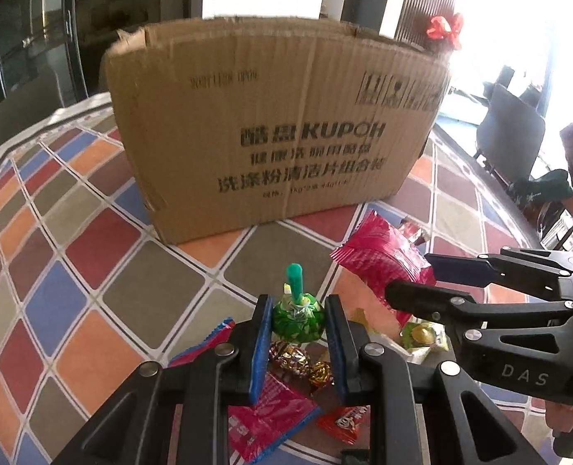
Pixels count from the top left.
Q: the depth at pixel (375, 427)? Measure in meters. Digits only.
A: 0.047
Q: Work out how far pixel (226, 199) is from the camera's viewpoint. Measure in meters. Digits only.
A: 0.171
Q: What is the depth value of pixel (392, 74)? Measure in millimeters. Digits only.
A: 125
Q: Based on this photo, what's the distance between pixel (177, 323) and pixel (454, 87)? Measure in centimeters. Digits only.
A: 321.7
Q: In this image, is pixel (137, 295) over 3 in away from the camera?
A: Yes
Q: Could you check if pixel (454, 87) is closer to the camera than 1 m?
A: No
